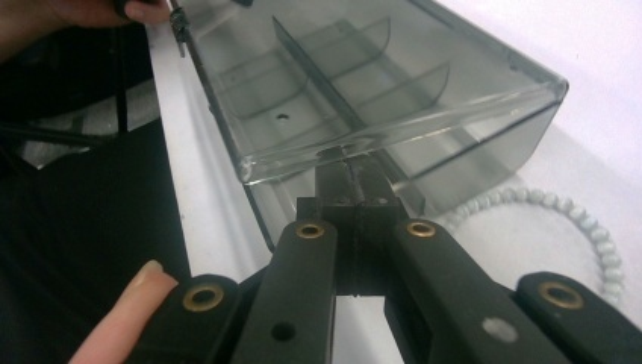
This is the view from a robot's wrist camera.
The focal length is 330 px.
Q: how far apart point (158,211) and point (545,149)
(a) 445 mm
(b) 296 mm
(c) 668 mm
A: (b) 296 mm
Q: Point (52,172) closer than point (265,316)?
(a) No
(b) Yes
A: (a) No
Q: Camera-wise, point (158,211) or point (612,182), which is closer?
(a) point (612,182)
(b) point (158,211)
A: (a) point (612,182)
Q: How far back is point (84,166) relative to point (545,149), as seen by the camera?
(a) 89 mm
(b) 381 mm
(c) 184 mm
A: (c) 184 mm
